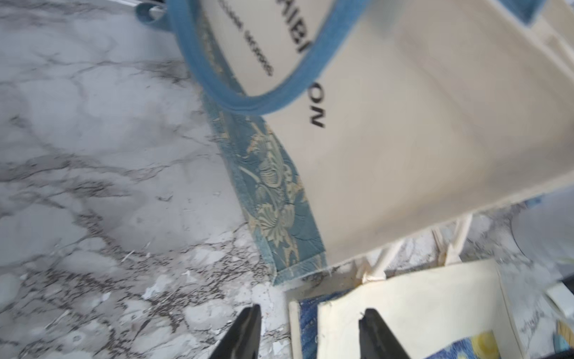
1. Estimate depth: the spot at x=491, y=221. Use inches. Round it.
17
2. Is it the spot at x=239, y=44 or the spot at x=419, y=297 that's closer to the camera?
spot at x=239, y=44
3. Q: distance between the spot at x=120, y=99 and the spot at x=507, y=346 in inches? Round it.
24
